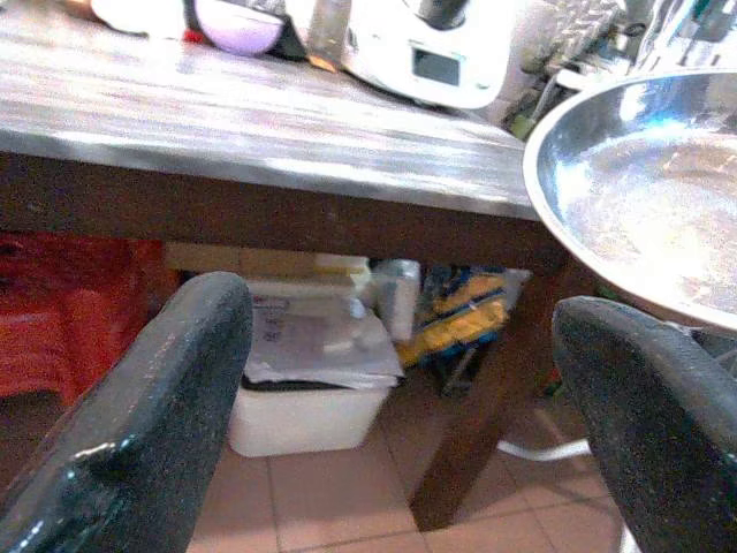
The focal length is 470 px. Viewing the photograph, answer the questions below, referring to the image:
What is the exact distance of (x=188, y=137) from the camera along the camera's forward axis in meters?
0.358

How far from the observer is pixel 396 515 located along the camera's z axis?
905mm

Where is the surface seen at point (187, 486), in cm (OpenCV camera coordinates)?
(-2.8, 3.2, 7.0)

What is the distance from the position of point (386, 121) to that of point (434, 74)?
9.49 inches

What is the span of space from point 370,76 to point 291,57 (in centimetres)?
16.4

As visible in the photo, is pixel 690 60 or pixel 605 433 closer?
pixel 605 433

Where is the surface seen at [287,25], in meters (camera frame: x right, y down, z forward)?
(-0.153, -0.441, 0.819)

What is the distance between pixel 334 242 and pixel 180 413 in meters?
0.391

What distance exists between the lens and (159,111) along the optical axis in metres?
0.393

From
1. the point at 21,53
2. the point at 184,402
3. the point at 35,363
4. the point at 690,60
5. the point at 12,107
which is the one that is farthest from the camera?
the point at 690,60

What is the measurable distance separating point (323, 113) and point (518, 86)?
72.3 centimetres

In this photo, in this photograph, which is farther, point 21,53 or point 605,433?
point 21,53

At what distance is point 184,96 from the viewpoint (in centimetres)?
45.2

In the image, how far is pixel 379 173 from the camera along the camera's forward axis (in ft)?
1.410

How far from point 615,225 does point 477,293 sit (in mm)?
708

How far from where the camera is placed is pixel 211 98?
47.1cm

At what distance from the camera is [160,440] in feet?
0.199

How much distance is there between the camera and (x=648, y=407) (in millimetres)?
72

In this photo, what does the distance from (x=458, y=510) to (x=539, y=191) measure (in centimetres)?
91.0

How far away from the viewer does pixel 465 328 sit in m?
0.946

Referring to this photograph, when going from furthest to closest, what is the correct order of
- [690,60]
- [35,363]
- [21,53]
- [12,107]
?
[690,60]
[35,363]
[21,53]
[12,107]

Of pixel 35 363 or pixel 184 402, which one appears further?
pixel 35 363

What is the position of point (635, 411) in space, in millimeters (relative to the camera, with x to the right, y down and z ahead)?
(42, 22, 75)
